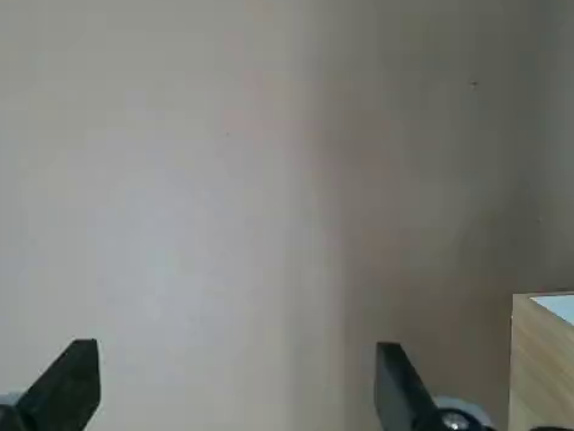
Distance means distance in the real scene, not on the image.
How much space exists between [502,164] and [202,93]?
36.8cm

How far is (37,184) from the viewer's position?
56.0 centimetres

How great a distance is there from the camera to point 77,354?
0.420 ft

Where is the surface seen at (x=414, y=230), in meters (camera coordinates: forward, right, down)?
(0.589, 0.155, 0.018)

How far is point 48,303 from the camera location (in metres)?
0.59

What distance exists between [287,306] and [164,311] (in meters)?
0.15

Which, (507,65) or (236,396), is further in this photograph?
(236,396)

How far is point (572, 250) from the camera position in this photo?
60.1 centimetres

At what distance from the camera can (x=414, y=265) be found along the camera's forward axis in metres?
0.60

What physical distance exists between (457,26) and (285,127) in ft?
0.75

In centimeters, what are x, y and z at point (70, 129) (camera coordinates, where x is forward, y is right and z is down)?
(54.9, -25.8, -10.3)

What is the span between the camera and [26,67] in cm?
53.3

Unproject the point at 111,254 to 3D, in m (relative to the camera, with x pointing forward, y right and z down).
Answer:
(0.579, -0.216, 0.047)

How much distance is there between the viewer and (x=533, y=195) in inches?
23.07

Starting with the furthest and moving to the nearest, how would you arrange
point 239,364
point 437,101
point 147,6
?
point 239,364, point 437,101, point 147,6

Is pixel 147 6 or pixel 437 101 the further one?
pixel 437 101

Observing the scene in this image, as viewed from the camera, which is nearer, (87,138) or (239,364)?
(87,138)

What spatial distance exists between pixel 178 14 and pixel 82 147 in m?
0.19

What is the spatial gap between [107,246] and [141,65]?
223mm

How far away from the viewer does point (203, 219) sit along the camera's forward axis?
22.67 inches

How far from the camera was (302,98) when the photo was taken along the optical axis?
553mm

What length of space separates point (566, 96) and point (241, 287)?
0.45m

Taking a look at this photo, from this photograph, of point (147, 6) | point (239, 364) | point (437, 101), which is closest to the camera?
point (147, 6)
